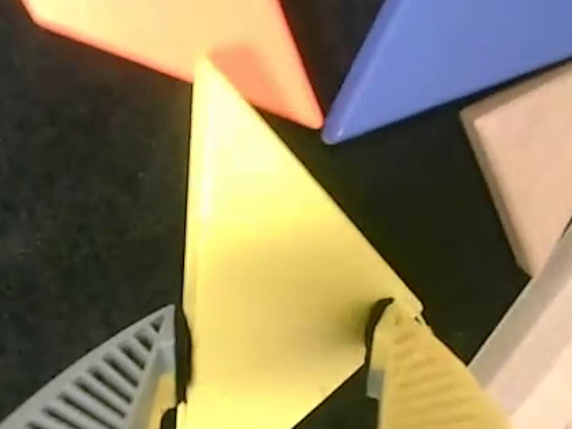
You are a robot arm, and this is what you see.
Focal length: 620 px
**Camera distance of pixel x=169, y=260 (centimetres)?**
Around 11.8 centimetres.

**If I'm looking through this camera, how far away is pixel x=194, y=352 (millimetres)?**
Around 120 millimetres.

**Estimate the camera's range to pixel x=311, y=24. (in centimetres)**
Around 10.3 centimetres.

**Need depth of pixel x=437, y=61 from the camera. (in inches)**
Around 4.0 inches.

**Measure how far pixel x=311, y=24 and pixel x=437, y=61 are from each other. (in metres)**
Around 0.021 metres.

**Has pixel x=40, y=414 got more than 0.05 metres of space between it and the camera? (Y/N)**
Y.

